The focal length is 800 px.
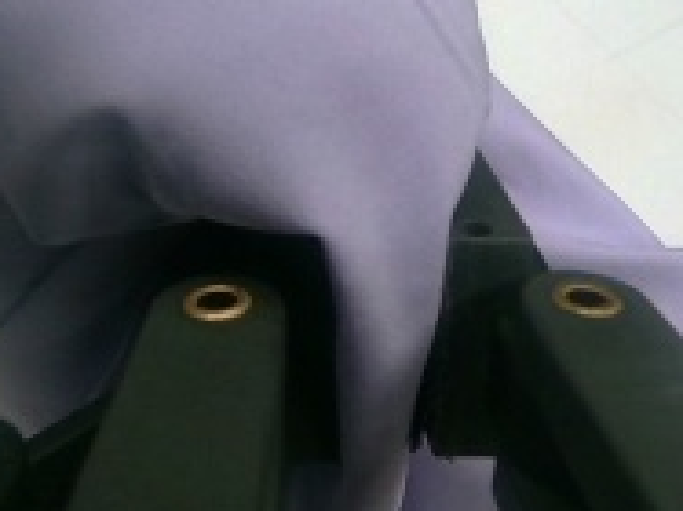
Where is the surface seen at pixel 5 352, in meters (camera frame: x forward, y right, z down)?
(0.106, -0.045, 0.013)

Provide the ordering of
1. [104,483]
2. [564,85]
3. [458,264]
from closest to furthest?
[104,483], [458,264], [564,85]

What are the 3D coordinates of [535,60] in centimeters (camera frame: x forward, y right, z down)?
(46.3, 11.3, -11.4)

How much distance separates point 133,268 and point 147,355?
3.0cm

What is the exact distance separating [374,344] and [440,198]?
0.057 feet

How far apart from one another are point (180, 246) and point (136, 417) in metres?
0.036

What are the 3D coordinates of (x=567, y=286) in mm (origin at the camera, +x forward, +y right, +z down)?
(82, 23, 3)

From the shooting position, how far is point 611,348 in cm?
7.3

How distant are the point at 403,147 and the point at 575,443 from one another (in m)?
0.035

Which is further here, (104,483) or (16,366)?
(16,366)

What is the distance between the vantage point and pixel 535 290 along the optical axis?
82 mm

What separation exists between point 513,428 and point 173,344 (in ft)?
0.117

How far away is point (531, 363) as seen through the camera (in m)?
0.076

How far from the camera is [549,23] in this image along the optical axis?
483mm

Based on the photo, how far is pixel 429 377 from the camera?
9.0 cm

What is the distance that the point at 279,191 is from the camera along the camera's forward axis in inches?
3.14

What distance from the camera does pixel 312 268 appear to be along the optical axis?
8.5 cm

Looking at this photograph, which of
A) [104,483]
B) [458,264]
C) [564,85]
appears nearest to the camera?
[104,483]

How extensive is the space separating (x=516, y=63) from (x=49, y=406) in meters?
0.402

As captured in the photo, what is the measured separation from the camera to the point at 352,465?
9.0cm

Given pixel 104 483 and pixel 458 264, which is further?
pixel 458 264

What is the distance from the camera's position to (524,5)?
48.6 centimetres
